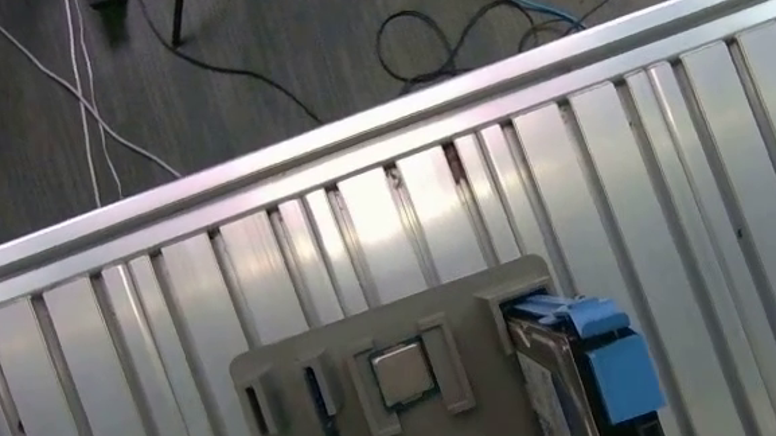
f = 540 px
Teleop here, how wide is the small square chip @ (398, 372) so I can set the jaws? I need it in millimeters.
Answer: The small square chip @ (398, 372) has a width of 31 mm.
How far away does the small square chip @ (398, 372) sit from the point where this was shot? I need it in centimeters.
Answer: The small square chip @ (398, 372) lies at roughly 32.1 cm from the camera.
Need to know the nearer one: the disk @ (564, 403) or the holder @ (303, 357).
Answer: Of the disk @ (564, 403) and the holder @ (303, 357), the camera is closer to the disk.
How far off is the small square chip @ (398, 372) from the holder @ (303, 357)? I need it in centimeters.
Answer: Between the holder @ (303, 357) and the small square chip @ (398, 372), the distance is 5.8 cm.
